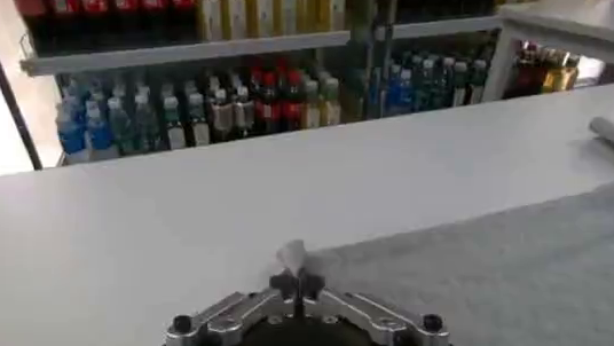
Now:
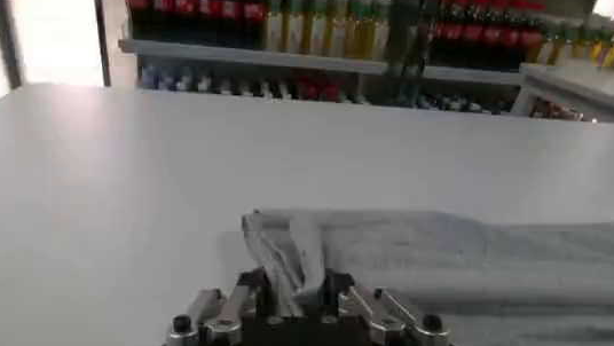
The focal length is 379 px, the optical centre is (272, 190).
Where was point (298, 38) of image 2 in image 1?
[242, 19]
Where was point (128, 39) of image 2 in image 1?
[34, 58]
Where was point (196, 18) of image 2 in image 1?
[113, 18]
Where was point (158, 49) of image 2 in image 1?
[75, 64]
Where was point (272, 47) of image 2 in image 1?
[213, 36]
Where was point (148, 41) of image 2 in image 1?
[60, 57]
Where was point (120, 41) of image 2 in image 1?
[24, 62]
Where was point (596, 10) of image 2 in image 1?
out of view
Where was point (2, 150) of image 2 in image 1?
out of view
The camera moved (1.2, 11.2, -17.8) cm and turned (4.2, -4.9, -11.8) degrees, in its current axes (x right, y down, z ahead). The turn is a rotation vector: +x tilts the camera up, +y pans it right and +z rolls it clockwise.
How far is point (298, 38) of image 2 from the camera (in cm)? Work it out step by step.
In image 1: (242, 19)
Lens distortion: small
With the camera's turn undone = (242, 19) rotated by (-4.2, 4.9, 11.8) degrees = (306, 52)
Parallax in y = 52 - 38 = 14 px
Pixels from centre = 52 - 190 = -138 px
Depth = (focal length * move down - pixels from centre * move ahead) / parallax = (379 * 11.2 - (-138) * (-17.8)) / 14 = (4244.8 - 2456.4) / 14 = 1788.4 / 14 = 127.7 cm
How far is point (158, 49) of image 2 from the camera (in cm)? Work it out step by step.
In image 1: (75, 64)
Lens distortion: small
With the camera's turn undone = (75, 64) rotated by (-4.2, 4.9, 11.8) degrees = (143, 66)
Parallax in y = 66 - 49 = 17 px
Pixels from centre = 66 - 190 = -124 px
Depth = (focal length * move down - pixels from centre * move ahead) / parallax = (379 * 11.2 - (-124) * (-17.8)) / 17 = (4244.8 - 2207.2) / 17 = 2037.6 / 17 = 119.9 cm
